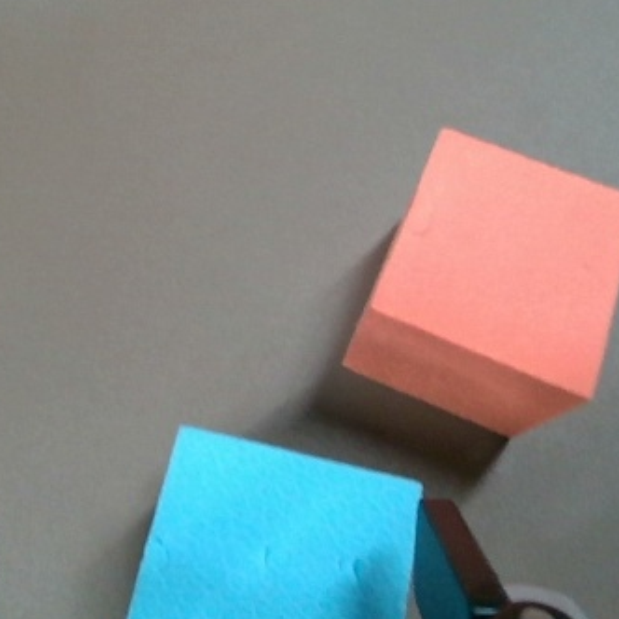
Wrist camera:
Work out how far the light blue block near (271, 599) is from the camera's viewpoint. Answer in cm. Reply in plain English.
15.9 centimetres from the camera.
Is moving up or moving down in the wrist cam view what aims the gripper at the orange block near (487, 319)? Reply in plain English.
Shift up.
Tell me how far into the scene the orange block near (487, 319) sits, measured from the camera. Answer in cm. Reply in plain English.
It's roughly 18.7 centimetres from the lens.
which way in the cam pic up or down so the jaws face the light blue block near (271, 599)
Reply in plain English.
Down.
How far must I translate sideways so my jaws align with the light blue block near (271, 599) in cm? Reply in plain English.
Probably 1.5 centimetres to the right.
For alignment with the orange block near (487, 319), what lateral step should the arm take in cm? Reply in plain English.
Should be 7.2 centimetres to the right.
